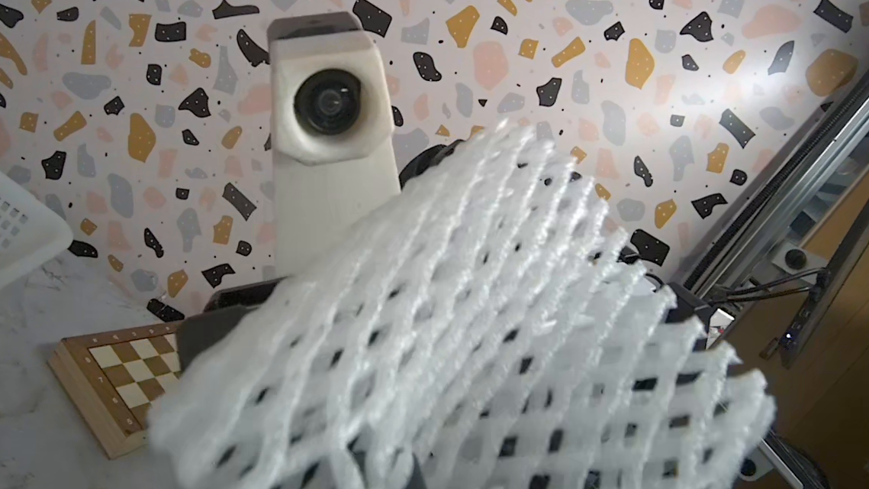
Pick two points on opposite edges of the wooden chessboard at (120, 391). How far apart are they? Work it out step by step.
Physical size ≈ 12.5 cm
Endpoints: (111, 331), (129, 451)
Apparent size = sqrt((129 - 111)^2 + (451 - 331)^2) = 121 px
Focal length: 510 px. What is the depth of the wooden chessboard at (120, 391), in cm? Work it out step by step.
Distance = focal length * physical size / apparent size = 510 * 12.5 / 121 = 52.7 cm
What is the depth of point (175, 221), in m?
0.727
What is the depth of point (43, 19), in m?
0.692
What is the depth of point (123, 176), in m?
0.719
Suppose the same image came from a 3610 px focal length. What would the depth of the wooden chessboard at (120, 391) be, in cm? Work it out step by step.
Distance = focal length * physical size / apparent size = 3610 * 12.5 / 121 = 372.9 cm
